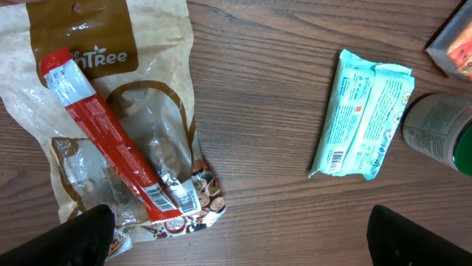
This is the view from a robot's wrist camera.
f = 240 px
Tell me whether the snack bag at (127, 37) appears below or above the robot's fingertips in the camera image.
Above.
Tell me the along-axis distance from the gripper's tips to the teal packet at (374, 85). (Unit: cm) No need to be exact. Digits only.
14
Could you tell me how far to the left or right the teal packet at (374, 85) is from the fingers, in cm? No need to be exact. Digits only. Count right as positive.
13
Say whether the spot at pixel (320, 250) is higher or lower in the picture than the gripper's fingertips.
Lower.
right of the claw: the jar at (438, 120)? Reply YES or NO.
YES.
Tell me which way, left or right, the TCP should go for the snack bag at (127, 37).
left
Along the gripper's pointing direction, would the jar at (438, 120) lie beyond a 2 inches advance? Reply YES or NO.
YES.
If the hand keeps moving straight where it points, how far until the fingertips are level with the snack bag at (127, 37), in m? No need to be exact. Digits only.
0.12
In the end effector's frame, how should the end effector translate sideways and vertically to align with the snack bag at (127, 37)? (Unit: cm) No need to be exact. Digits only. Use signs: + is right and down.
[-8, -6]
